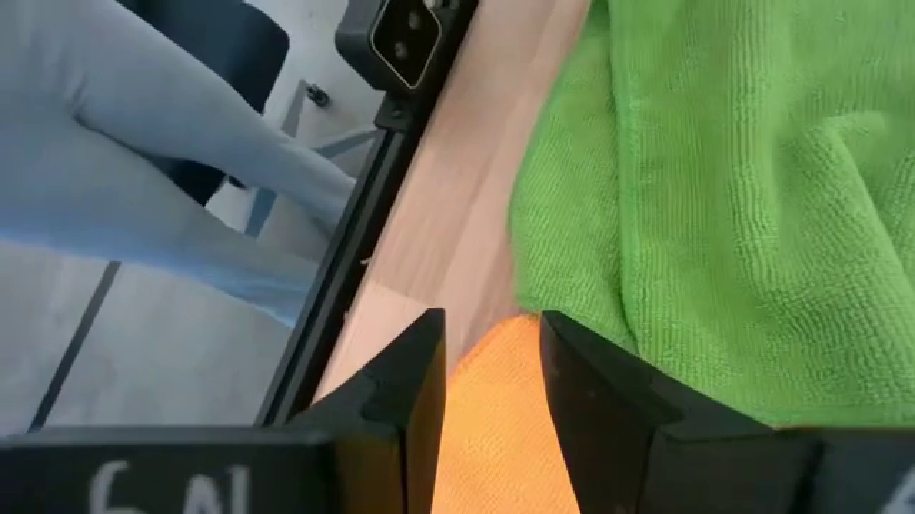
> what in-plane offset gets the end effector aligned with the green towel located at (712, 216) in the wrist cam view
Answer in mm. Number only. Positive means left and down.
[-90, -7]
> How far do the arm's fingertips sit from the orange cloth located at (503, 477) in mm? Number only.
97
> tcp to the green towel along the approach axis, how far
Answer in mm. Number only.
80
